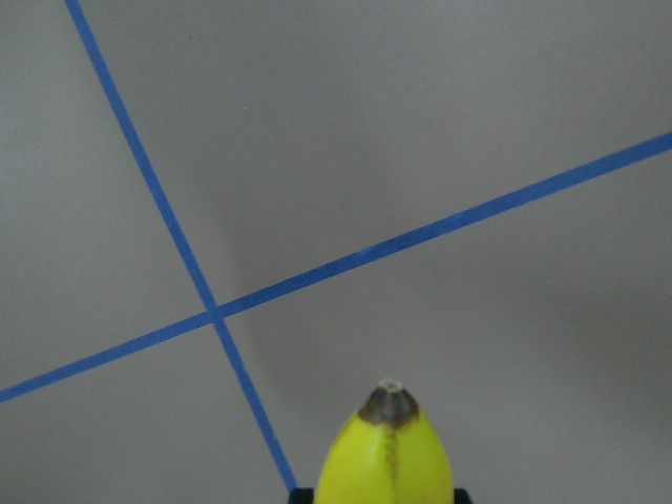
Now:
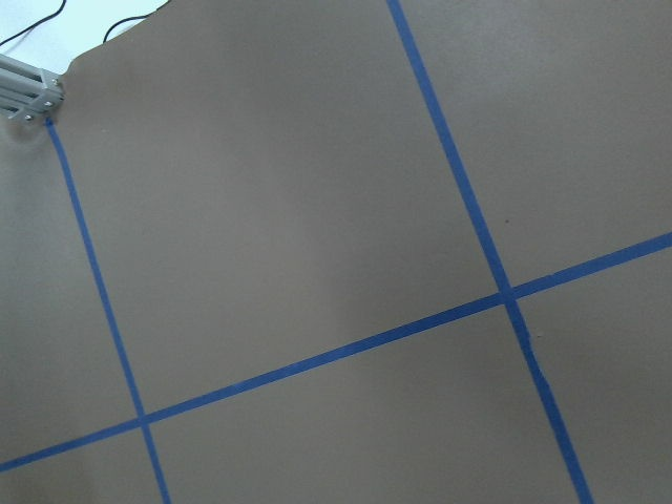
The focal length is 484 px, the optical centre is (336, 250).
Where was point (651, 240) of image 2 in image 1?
out of view
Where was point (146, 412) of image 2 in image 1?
[219, 304]
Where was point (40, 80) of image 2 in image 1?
out of view
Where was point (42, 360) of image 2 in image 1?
[44, 244]
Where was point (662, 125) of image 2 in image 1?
out of view
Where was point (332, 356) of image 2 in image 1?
[517, 198]
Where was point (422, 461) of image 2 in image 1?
[653, 332]
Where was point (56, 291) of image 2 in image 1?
[55, 139]
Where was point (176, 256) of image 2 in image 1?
[255, 68]
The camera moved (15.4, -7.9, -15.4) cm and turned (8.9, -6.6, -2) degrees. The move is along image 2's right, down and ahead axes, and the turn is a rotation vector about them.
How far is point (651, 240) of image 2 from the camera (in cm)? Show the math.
In image 1: out of view, so can't triangulate
Depth: about 36.3 cm
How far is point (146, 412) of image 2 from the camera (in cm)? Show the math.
In image 1: (219, 304)
Lens distortion: small
Without the rotation = (219, 304) rotated by (-8.9, 6.6, 2) degrees = (271, 377)
Disparity in x = 271 - 146 = 125 px
Pixels from centre = 271 - 336 = -65 px
Depth = (focal length * move right - pixels from centre * move ahead) / disparity = (484 * 15.4 - (-65) * (-15.4)) / 125 = (7453.6 - 1001) / 125 = 6452.6 / 125 = 51.6 cm
